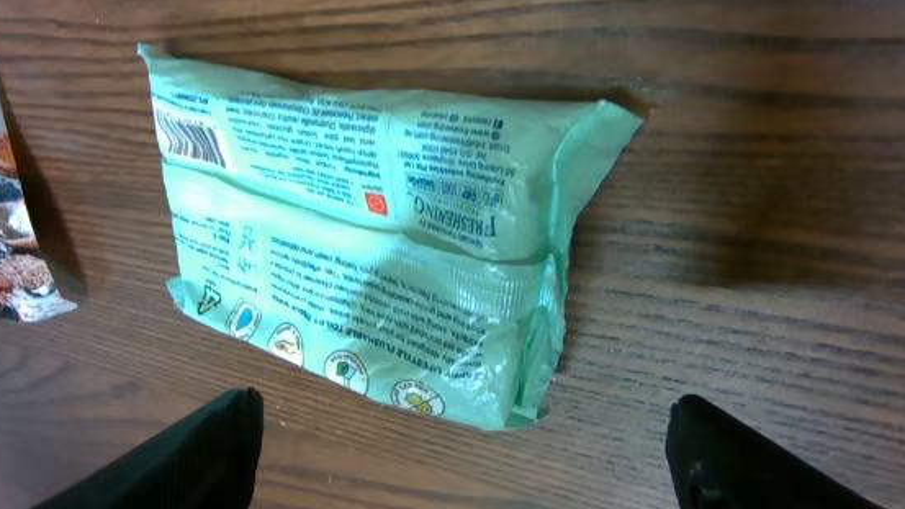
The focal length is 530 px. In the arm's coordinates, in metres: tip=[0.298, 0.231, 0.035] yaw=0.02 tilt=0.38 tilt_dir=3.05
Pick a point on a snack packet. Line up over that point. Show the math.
Snack packet: pixel (2, 283)
Spot straight below the gripper: (500, 363)
Error right in the picture ≈ -0.210 m
Error up in the picture ≈ -0.032 m (measured parallel to the ground, though from here the point appears above the landing spot)
Picture right, in the arm's axes = (cos(yaw), sin(yaw)) = (cos(0.02), sin(0.02)) = (1.000, 0.020)
Picture up, in the arm's axes = (-sin(yaw), cos(yaw)) = (-0.020, 1.000)
Move = error right · picture right + error up · picture up = -0.210 · (1.000, 0.020) + (-0.032) · (-0.020, 1.000) = (-0.209, -0.036) m
Goal = tip + move = (0.298, 0.231) + (-0.209, -0.036) = (0.089, 0.195) m
Distance to move = √((-0.209)² + (-0.036)²) = 0.212 m
Already lined up (within 0.02 m)? 0.212 ≥ 0.02, so no
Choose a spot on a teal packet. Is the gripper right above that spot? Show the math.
Teal packet: pixel (377, 205)
Spot straight below the gripper: (500, 363)
Error right in the picture ≈ -0.030 m
Error up in the picture ≈ 0.029 m
Picture right, in the arm's axes = (cos(yaw), sin(yaw)) = (cos(0.02), sin(0.02)) = (1.000, 0.020)
Picture up, in the arm's axes = (-sin(yaw), cos(yaw)) = (-0.020, 1.000)
Move = error right · picture right + error up · picture up = -0.030 · (1.000, 0.020) + 0.029 · (-0.020, 1.000) = (-0.031, 0.028) m
Goal = tip + move = (0.298, 0.231) + (-0.031, 0.028) = (0.267, 0.259) m
Distance to move = √((-0.031)² + 0.028²) = 0.042 m
Lined up (within 0.02 m)? 0.042 ≥ 0.02, so no
